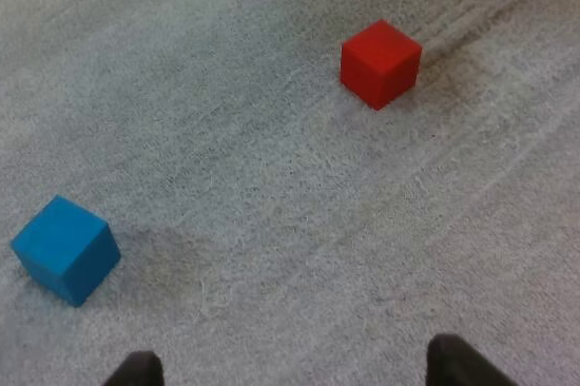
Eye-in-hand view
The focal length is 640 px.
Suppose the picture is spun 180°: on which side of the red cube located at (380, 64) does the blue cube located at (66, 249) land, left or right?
right

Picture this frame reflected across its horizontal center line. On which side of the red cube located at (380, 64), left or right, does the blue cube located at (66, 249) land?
left

